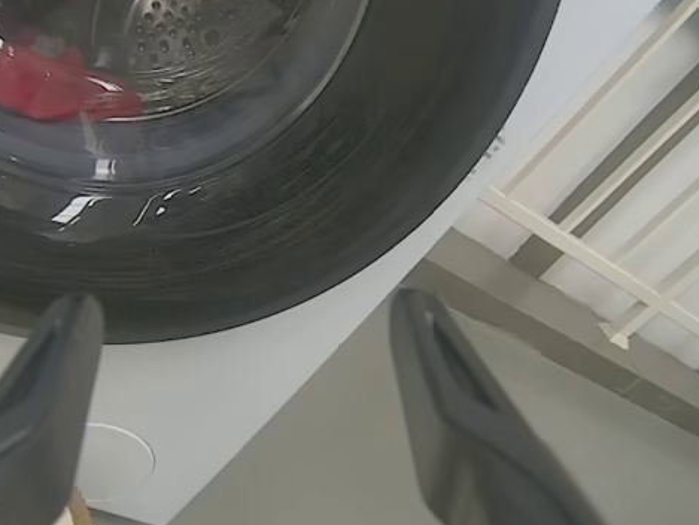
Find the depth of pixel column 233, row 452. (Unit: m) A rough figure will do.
0.62 m

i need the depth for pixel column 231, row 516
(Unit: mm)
759 mm

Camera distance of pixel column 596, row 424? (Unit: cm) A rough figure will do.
158 cm

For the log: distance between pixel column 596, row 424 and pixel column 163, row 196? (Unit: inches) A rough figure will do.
53 in

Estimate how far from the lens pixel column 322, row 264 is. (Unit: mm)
446 mm

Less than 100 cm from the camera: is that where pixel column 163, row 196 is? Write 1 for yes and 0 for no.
1

